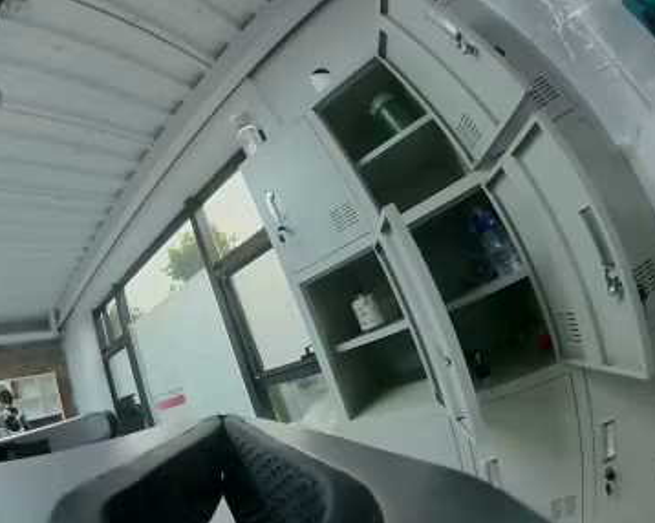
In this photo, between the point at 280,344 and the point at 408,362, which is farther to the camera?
the point at 280,344

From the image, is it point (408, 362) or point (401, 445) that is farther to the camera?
point (408, 362)

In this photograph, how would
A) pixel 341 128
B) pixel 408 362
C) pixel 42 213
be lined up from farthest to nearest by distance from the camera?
pixel 42 213 > pixel 408 362 > pixel 341 128

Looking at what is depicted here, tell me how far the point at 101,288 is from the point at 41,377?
6.528 feet

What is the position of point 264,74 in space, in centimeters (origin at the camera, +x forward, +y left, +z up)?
(146.3, 29.7, 111.2)

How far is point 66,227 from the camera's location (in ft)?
5.85

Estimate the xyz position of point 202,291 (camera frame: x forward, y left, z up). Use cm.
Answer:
(202.5, 97.9, -23.6)

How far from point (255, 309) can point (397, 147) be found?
1386mm

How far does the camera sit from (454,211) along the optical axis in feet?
3.07

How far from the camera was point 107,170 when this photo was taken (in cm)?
162.0

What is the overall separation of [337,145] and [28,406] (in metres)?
4.89

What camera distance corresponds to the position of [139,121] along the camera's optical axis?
147.3 centimetres

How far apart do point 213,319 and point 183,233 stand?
0.84 metres

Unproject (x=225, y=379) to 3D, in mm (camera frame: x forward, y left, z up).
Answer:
(1878, 727, -903)

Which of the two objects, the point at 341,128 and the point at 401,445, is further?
the point at 341,128

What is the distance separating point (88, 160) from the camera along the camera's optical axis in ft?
4.69

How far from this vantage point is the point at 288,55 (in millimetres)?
1397

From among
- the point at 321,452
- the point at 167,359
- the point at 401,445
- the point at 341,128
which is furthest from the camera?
the point at 167,359

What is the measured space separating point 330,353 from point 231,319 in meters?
1.21

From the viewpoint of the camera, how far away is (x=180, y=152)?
171.5cm

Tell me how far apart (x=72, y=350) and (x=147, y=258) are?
231.5 cm

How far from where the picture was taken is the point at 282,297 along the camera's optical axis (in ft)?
5.64

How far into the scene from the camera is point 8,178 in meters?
1.04
